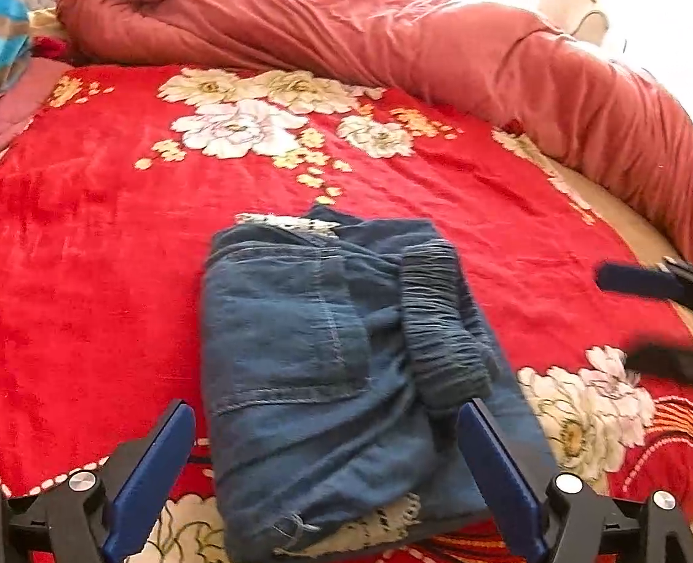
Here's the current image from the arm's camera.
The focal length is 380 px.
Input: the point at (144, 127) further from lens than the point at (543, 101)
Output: no
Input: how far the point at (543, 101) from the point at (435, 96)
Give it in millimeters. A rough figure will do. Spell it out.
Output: two hundred forty-seven millimetres
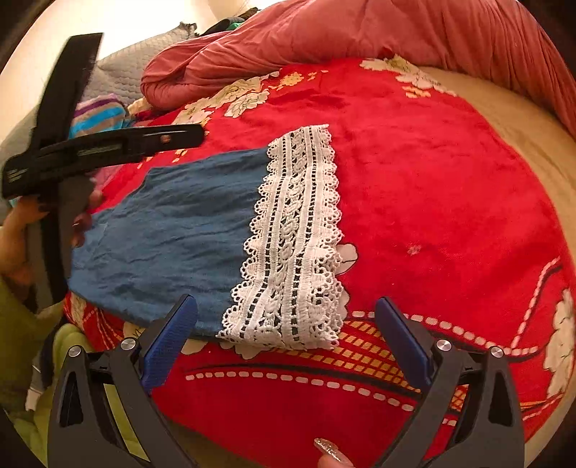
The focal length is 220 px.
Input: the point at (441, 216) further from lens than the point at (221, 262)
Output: no
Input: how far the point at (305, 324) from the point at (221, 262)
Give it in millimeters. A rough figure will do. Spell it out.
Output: eighty-seven millimetres
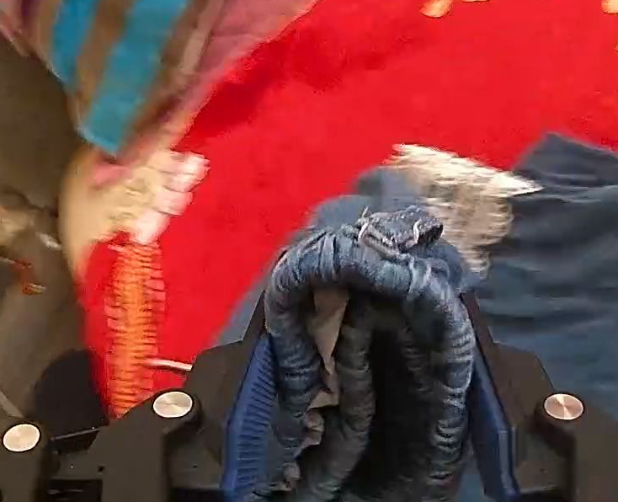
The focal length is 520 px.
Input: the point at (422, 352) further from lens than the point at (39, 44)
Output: no
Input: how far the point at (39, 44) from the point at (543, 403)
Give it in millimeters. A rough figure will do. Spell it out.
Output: six hundred eighty-four millimetres
